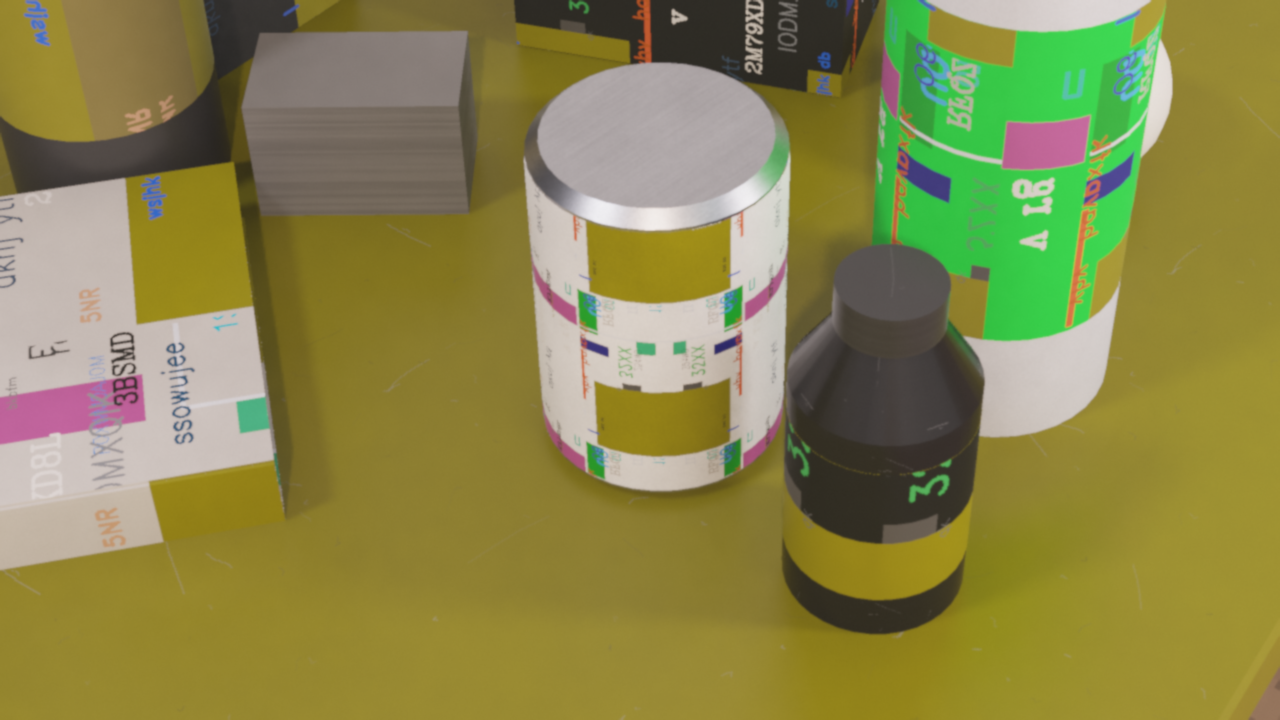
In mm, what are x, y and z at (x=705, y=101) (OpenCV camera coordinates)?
(18, -73, 630)

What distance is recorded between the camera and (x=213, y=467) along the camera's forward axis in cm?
64.8

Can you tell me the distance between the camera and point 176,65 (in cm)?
73.8

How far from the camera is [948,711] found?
0.609 metres

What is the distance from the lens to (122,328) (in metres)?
0.693

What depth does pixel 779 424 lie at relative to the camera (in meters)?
0.684

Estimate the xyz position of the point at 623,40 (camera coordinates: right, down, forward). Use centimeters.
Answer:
(-0.6, -11.8, 82.3)

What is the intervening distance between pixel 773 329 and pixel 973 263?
0.060m

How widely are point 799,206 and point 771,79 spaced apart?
6.9 centimetres

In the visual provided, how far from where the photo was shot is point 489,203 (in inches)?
30.43

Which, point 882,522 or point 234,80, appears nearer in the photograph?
point 882,522

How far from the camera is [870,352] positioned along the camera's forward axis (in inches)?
22.52

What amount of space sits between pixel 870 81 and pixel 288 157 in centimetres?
21.6

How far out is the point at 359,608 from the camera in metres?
0.641

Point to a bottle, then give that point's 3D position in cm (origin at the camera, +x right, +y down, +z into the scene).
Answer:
(881, 447), at (6.2, 2.3, 57.8)

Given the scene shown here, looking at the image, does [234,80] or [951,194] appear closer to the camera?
[951,194]

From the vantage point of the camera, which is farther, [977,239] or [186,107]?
[186,107]

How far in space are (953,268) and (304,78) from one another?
0.784ft
